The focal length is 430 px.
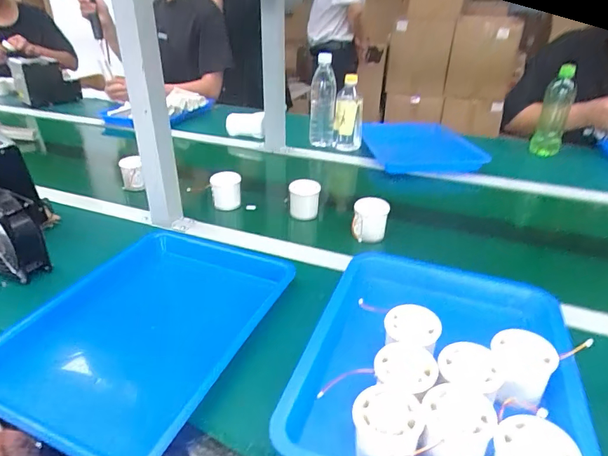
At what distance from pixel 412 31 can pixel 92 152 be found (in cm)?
188.2

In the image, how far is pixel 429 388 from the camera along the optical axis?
0.385m

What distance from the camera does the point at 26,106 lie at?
1.468 meters

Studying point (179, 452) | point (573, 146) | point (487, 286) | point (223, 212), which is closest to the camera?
point (179, 452)

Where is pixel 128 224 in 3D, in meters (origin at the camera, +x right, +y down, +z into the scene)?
(-0.316, -0.006, 0.757)

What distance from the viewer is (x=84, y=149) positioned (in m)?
1.349

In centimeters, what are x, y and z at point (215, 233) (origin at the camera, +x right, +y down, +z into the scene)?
(-15.4, 1.0, 73.7)

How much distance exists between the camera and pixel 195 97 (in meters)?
1.334

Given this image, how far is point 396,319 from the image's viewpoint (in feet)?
1.522

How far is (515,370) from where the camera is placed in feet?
1.330

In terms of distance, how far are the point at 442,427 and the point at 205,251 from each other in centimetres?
40.9

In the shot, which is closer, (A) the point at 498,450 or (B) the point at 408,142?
(A) the point at 498,450

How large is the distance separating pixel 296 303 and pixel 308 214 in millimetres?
255

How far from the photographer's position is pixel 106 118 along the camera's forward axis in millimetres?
1297

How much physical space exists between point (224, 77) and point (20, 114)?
72.2 centimetres

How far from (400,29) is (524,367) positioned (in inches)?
93.70

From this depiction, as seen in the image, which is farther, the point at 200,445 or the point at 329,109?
the point at 329,109

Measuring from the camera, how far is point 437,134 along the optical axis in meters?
1.165

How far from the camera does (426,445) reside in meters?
0.348

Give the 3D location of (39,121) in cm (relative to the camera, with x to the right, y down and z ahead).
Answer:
(-86.3, -34.9, 136.4)

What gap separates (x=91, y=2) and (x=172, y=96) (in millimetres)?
507

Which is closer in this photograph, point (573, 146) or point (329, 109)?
point (329, 109)

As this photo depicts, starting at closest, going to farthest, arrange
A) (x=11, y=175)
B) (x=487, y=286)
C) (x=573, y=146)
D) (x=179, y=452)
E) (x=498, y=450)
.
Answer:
1. (x=498, y=450)
2. (x=179, y=452)
3. (x=487, y=286)
4. (x=11, y=175)
5. (x=573, y=146)
